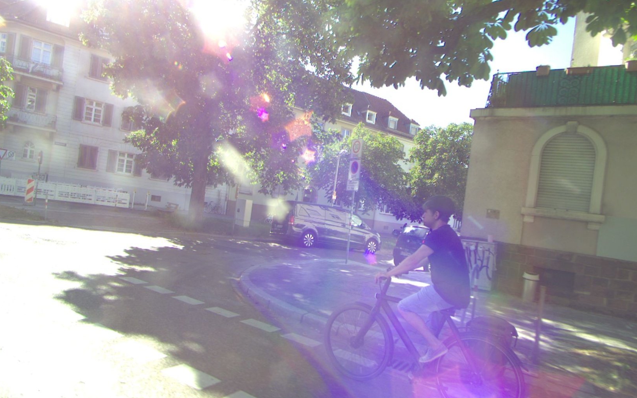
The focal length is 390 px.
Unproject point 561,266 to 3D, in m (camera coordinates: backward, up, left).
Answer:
(-8.11, -1.39, -5.17)

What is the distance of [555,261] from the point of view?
8.18 metres

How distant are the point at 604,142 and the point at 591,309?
333 cm

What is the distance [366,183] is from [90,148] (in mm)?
20801

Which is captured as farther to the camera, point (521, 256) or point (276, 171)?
point (276, 171)

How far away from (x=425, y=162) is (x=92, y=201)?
23.3 meters

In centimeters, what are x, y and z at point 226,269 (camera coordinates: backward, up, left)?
(-876, -155, 209)

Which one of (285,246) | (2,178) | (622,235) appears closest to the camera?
(622,235)

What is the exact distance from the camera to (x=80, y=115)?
1137 inches

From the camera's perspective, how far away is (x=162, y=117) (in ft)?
48.6

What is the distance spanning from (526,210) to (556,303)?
199cm

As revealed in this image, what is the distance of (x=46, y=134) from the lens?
90.3 ft

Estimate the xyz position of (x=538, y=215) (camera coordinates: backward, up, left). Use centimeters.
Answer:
(-845, -36, -485)

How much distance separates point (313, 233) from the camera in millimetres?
16380

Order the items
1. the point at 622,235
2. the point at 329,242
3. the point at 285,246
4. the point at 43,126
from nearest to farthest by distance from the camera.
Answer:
the point at 622,235
the point at 285,246
the point at 329,242
the point at 43,126

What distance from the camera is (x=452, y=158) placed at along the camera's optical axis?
90.8ft

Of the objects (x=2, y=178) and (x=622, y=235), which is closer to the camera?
(x=622, y=235)

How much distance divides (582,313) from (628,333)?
1297mm

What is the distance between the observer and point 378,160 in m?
23.3

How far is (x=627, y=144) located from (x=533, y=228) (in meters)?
2.33

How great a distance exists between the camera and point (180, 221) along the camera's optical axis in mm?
16668

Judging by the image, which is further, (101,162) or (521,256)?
(101,162)

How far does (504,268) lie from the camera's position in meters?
8.69
